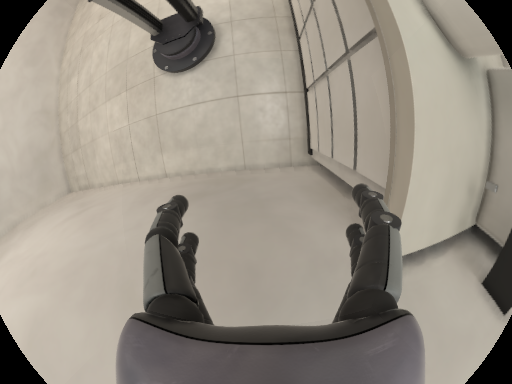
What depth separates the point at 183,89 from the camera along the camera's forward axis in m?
0.932

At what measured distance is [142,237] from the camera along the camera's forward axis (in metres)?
0.426

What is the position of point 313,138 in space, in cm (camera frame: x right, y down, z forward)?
(31.7, -29.5, 87.5)

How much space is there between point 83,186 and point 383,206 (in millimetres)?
2419

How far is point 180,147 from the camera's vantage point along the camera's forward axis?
1079mm

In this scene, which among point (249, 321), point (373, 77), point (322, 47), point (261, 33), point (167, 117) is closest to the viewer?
point (249, 321)

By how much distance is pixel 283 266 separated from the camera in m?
0.306

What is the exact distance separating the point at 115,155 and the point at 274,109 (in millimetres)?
1371

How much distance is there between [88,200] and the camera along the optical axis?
862mm

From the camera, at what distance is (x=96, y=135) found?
1059mm

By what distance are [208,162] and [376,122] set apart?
1004 millimetres

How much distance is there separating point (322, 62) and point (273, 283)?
2.515 ft

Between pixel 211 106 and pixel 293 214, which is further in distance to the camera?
pixel 211 106

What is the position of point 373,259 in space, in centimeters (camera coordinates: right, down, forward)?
(4.0, 2.3, 4.6)

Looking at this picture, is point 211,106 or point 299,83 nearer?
point 299,83

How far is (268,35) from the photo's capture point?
2.529 feet

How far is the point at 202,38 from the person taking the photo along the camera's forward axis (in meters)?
0.754

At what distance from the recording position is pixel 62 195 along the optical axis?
1172 millimetres

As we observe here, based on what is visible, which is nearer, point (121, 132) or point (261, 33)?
point (261, 33)

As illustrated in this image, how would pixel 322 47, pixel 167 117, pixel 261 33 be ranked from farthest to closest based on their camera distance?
pixel 167 117
pixel 261 33
pixel 322 47

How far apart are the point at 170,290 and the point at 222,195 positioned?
66.8 centimetres

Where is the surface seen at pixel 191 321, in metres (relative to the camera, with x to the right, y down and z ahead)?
(-0.017, 0.034, 0.034)

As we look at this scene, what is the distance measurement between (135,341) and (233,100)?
3.661 feet
